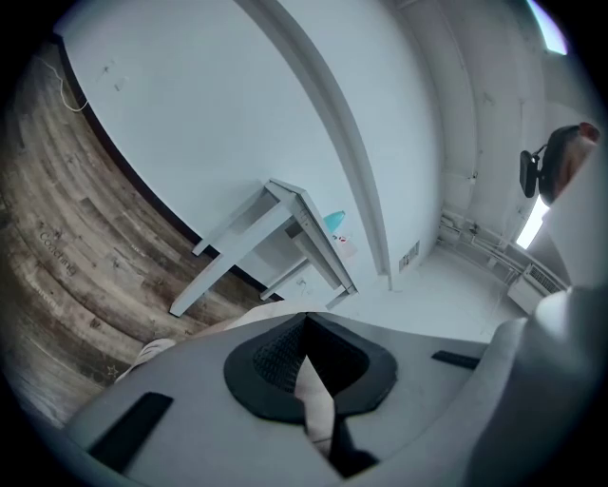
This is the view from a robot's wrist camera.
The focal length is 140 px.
How far does the camera sit from the spot at pixel (383, 255)?
(A) 187.3 cm
(B) 110.0 cm
(C) 64.6 cm
A

How far does the camera sit from the spot at pixel (377, 308)?
(A) 386.8 cm
(B) 1044.3 cm
(C) 635.6 cm
(D) 235.4 cm
D

How far does the camera sit from the spot at pixel (374, 186)?
(A) 237.1 cm
(B) 115.4 cm
B

How far does the camera sit from the spot at pixel (218, 231)?
(A) 41.0 cm
(B) 84.9 cm
B

How far does the camera sit from the spot at pixel (210, 305)?
(A) 22.4 cm
(B) 70.0 cm
(C) 39.6 cm
B

